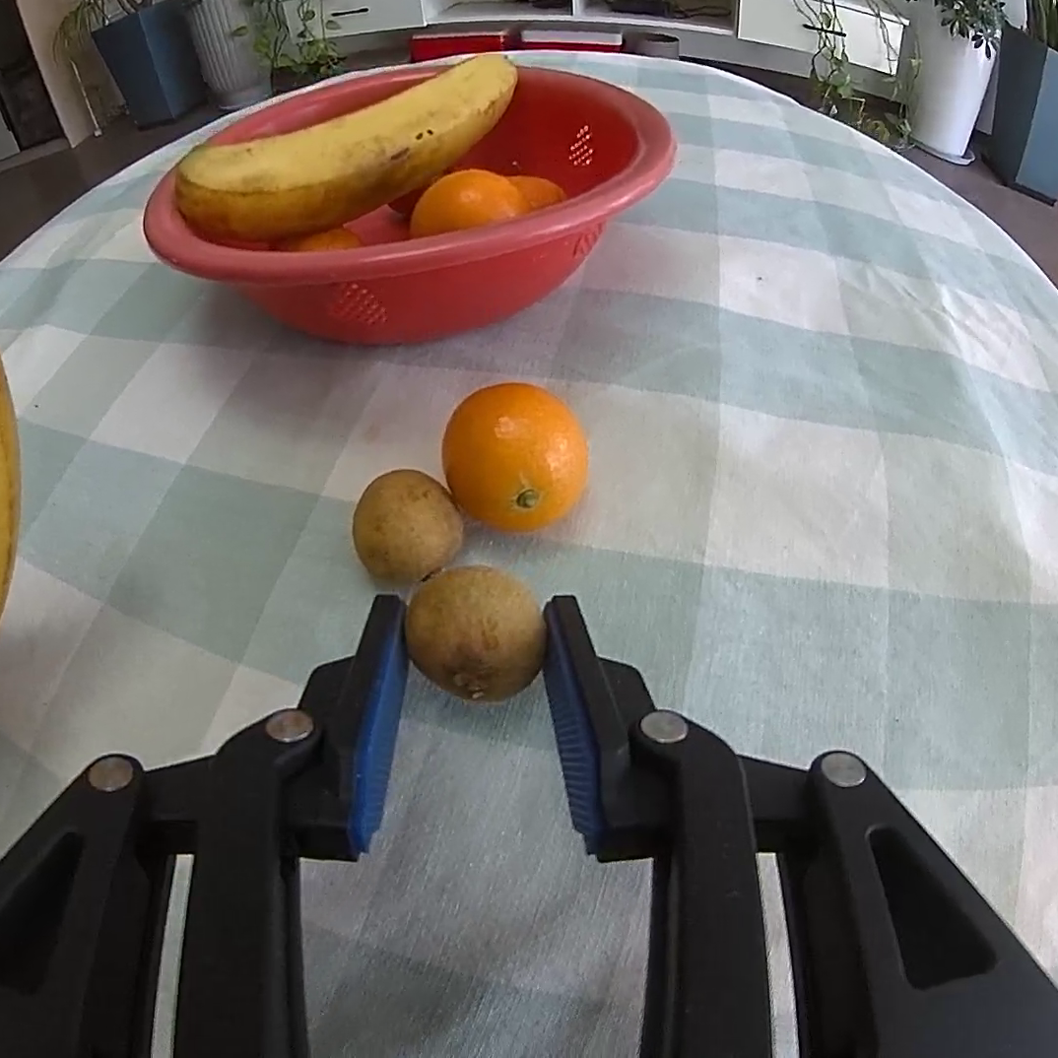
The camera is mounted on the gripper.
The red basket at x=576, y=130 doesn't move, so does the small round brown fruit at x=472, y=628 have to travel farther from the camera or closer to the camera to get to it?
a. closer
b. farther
b. farther
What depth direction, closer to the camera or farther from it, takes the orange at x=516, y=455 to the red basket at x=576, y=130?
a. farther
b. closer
a. farther
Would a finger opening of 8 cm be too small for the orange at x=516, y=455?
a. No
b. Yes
a. No
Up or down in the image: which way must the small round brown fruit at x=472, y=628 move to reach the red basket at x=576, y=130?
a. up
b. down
a. up
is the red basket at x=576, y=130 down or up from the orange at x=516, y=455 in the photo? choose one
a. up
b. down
a. up
